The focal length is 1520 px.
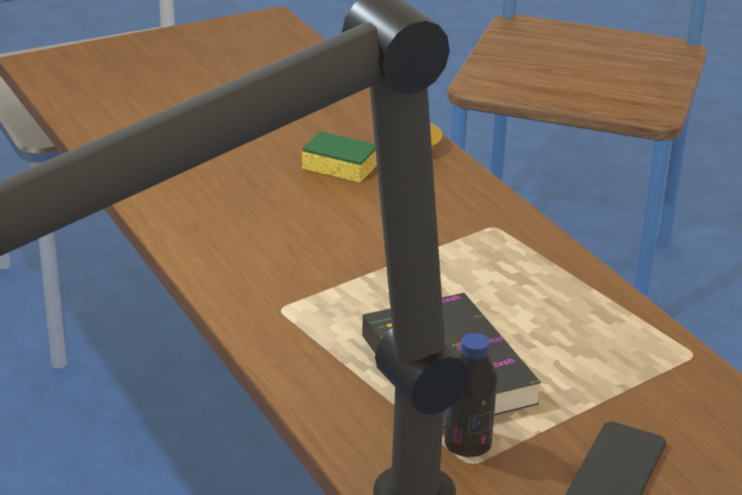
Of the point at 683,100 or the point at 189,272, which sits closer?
the point at 189,272

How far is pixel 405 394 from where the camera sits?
146.7 centimetres

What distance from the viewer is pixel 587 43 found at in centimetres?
304.1

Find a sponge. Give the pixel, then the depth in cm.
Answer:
[339,156], 218.0 cm

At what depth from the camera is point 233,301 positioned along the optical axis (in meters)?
1.919

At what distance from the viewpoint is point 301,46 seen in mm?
2591

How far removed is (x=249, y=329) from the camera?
1868 millimetres

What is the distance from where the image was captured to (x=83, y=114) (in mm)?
2352

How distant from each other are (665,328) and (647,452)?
261 millimetres

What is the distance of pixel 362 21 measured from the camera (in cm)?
127.7

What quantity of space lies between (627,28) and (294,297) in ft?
8.449

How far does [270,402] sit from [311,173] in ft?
1.792

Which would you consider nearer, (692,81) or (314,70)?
(314,70)

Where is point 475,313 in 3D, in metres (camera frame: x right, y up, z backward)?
(0.127, -0.080, -1.851)

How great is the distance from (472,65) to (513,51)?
11.0 cm

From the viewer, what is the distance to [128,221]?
2.079m

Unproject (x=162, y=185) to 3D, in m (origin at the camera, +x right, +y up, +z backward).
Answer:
(-0.296, 0.088, -2.168)

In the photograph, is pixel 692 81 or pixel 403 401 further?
pixel 692 81
